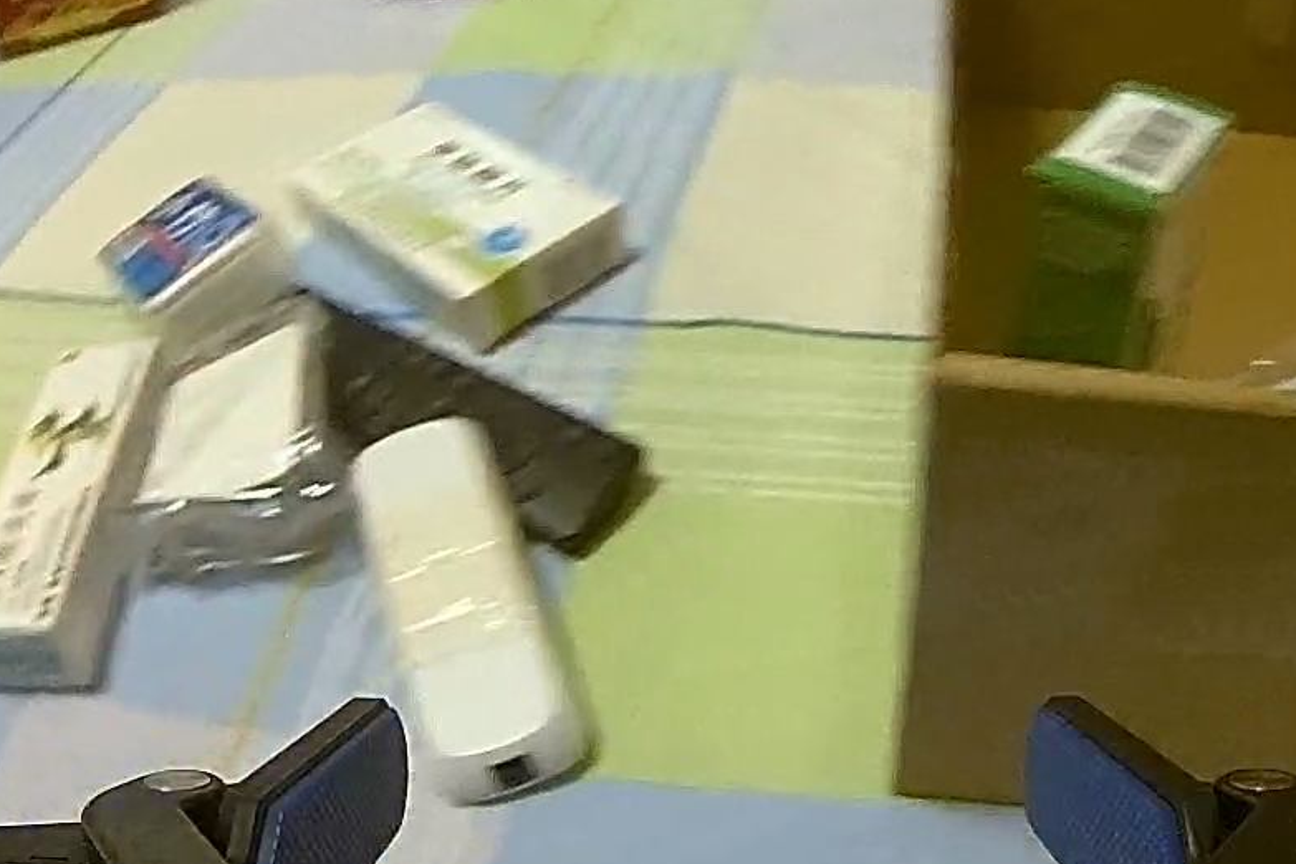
Q: Can you tell whether the white remote near (490, 710) is broader than 9 centimetres? Reply YES or NO.
A: NO
Q: From the camera, how far is the black remote near (563, 464)? A rough figure will do.
A: 35 centimetres
